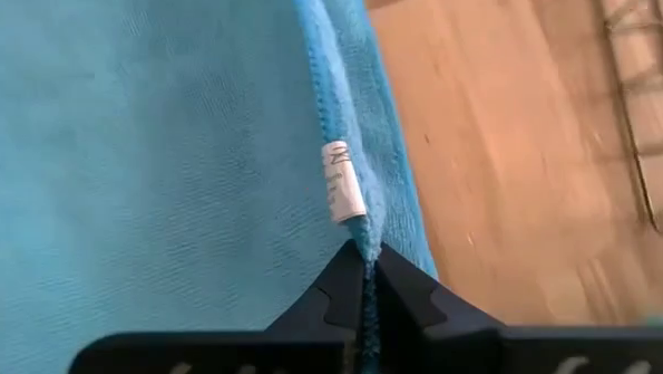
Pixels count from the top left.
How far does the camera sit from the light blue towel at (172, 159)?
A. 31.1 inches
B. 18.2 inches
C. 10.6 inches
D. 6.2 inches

D. 6.2 inches

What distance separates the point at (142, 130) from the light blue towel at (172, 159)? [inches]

0.7 inches

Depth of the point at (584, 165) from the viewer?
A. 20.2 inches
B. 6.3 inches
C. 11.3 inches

B. 6.3 inches

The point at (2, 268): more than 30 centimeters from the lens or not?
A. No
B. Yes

A. No

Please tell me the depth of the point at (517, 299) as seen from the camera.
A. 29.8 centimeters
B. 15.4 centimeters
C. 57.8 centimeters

B. 15.4 centimeters

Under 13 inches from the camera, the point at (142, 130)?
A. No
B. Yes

B. Yes

